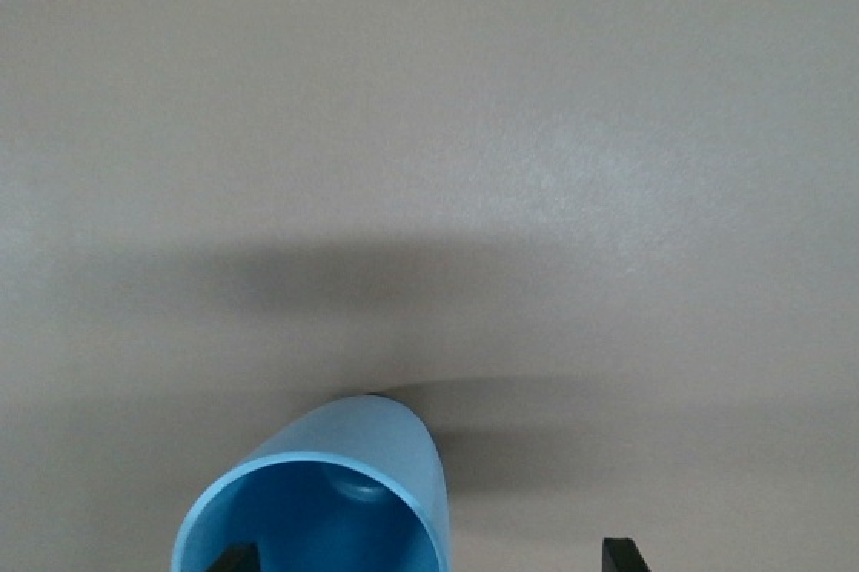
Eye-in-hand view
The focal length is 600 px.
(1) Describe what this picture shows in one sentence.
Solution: A blue cup stands open on a plain greyish surface with soft shadows around it, and the dark tips of a gripper show at the bottom edge.
(2) How far ahead of the fingertips, along the approach axis, is the cup @ 321,555? [cm]
Solution: 6.6 cm
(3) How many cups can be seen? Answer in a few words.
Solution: Just one cup
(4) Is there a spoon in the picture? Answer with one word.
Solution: No
